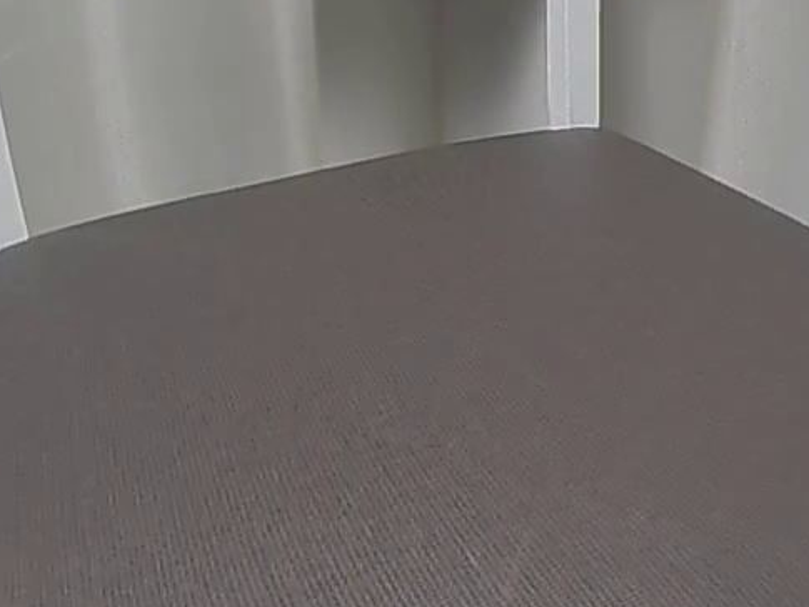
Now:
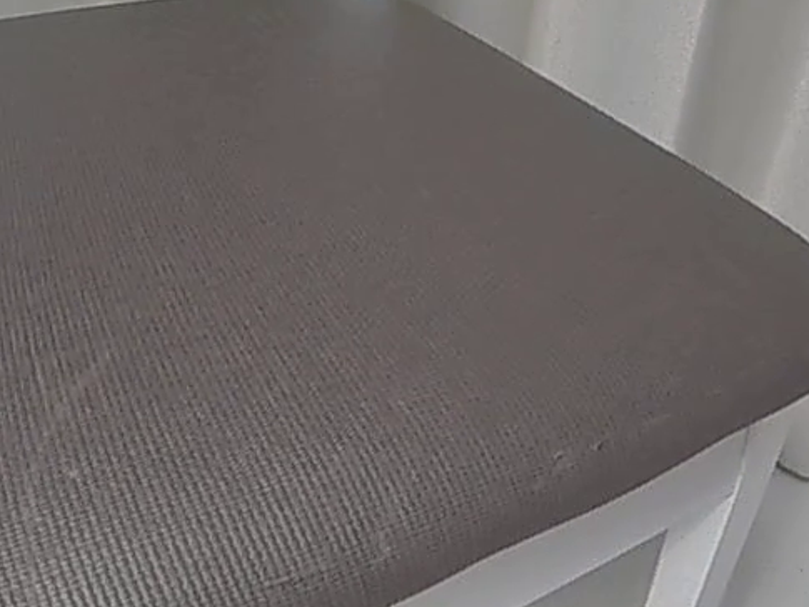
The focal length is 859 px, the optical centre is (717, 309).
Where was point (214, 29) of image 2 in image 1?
[462, 183]
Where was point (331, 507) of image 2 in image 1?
out of view
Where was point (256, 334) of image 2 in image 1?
[639, 499]
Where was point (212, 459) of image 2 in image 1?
out of view
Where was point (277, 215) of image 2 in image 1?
[608, 380]
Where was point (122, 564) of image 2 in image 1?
out of view
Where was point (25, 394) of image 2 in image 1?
[458, 573]
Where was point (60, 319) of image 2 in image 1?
[459, 498]
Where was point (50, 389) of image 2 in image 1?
[479, 567]
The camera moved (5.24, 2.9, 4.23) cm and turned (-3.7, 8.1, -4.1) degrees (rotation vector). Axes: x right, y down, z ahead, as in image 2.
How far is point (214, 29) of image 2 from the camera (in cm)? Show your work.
Same point in image 1: (462, 183)
Lens distortion: too large to triangulate
Depth ≈ 35.2 cm
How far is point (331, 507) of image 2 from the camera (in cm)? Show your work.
Same point in image 1: out of view, so can't triangulate
Depth ≈ 16.2 cm
